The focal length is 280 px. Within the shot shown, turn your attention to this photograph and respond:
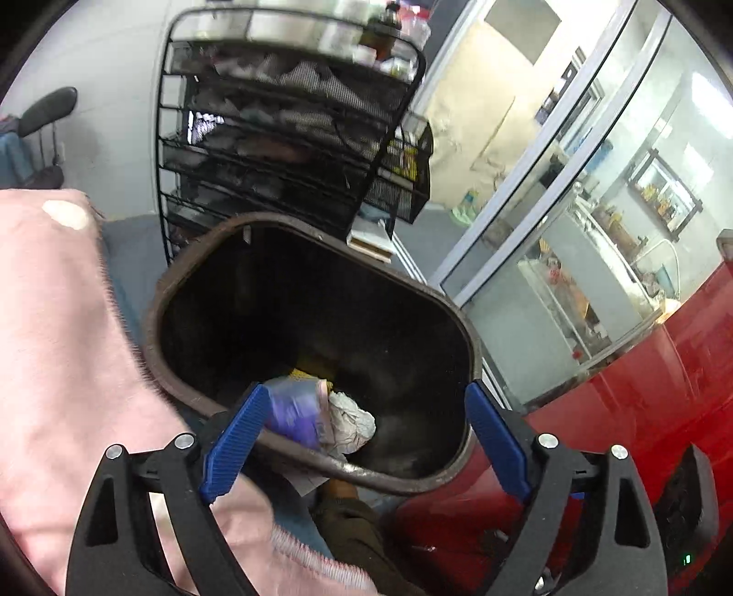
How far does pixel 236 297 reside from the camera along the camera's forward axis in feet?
1.036

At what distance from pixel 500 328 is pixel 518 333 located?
87 mm

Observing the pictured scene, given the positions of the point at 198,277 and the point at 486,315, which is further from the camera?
the point at 486,315

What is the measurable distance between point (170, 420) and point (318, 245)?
0.218 metres

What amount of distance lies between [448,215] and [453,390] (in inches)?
73.48

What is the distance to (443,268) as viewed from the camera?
3.934 feet

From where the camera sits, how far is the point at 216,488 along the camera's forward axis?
59mm

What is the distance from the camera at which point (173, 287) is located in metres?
0.193

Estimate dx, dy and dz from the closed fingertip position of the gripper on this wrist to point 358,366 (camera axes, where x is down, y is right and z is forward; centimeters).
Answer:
(5.6, -1.5, 30.1)

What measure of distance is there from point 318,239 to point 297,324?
0.149 metres

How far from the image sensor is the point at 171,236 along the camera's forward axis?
606mm

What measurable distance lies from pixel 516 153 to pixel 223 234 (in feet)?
6.848

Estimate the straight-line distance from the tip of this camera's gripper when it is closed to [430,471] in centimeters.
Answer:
15.2

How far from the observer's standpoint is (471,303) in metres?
1.130

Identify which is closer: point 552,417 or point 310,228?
point 310,228

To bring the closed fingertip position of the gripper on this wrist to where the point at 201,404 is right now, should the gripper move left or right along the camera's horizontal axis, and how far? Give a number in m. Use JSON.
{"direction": "left", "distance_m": 0.110}

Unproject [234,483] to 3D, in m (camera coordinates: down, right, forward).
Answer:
(0.092, -0.069, 0.113)

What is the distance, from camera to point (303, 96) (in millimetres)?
337

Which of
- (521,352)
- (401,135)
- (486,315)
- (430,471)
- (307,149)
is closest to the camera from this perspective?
(430,471)

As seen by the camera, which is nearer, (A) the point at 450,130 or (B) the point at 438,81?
(B) the point at 438,81

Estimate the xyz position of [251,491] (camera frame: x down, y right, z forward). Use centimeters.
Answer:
(9.8, -6.2, 11.7)

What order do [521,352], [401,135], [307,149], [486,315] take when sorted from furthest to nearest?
1. [486,315]
2. [521,352]
3. [307,149]
4. [401,135]

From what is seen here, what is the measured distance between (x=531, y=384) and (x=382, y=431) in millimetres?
840

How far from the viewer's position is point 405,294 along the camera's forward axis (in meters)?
0.309

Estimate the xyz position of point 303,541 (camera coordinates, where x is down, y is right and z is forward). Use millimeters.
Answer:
(221, -60, 192)

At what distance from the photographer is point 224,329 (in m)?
0.324

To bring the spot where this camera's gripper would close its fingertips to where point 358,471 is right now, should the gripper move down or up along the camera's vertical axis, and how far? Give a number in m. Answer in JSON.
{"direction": "down", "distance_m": 0.079}
